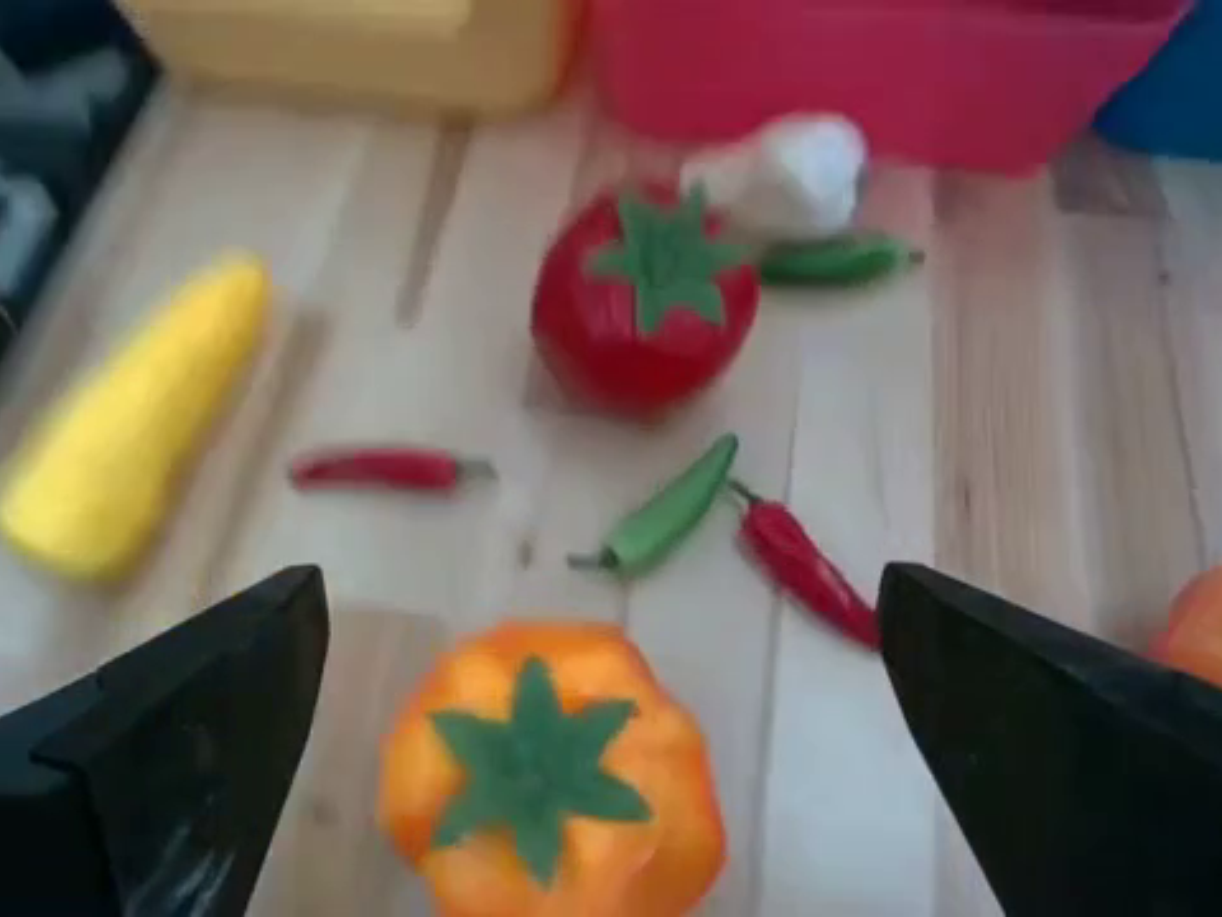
[request] how long is the yellow squash at (x=138, y=413) actually, not in the image
Answer in a sentence.
[reply] It measures roughly 12.0 cm.
[request] dist the orange pepper at (x=548, y=770) to the red tomato at (x=650, y=304)? Tell me briefly.
[reply] Roughly 12.2 cm in a straight line.
[request] How far is the green chilli at (x=670, y=505) to the white garlic bulb at (x=790, y=169)? Tell me briefly.
[reply] Looks like 12.0 cm.
[request] From the camera, how far is the green chilli at (x=670, y=505)? Tell me briefly.
[reply] 24.9 cm, roughly.
[request] Checking: how far is the orange pepper at (x=548, y=770) from my camera right now? Tell me briefly.
[reply] Approximately 17.2 cm.
